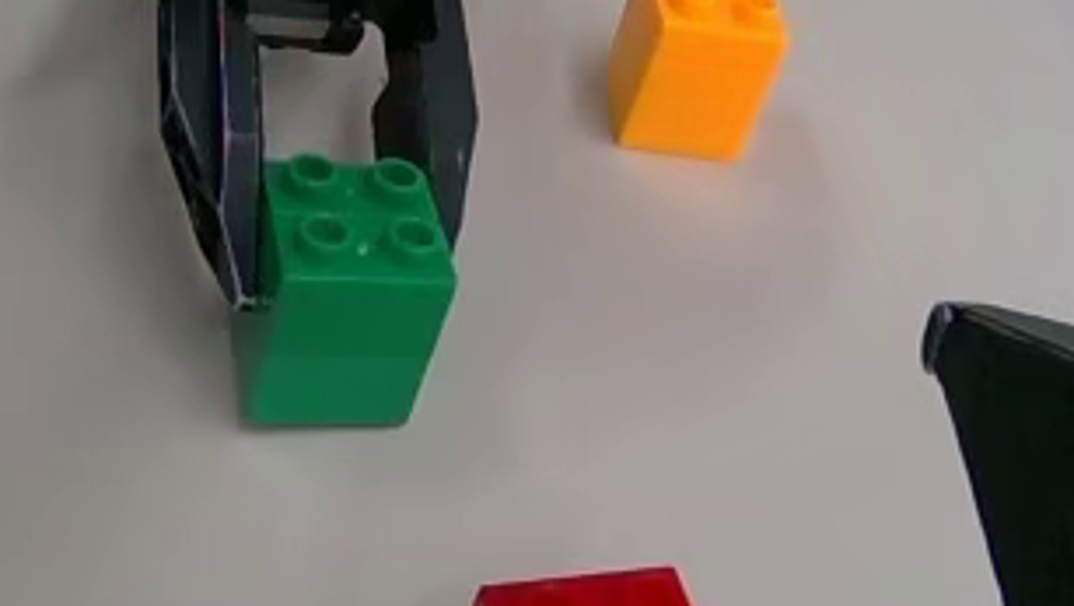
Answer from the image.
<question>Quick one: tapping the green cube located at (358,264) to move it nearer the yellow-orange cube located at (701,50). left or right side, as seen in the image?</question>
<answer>left</answer>
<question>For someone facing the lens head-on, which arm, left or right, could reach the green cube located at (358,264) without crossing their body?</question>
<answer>right</answer>
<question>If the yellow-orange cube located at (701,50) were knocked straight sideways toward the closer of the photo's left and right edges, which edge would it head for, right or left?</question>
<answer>right</answer>
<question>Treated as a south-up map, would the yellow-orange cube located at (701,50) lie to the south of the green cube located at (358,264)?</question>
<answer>yes</answer>
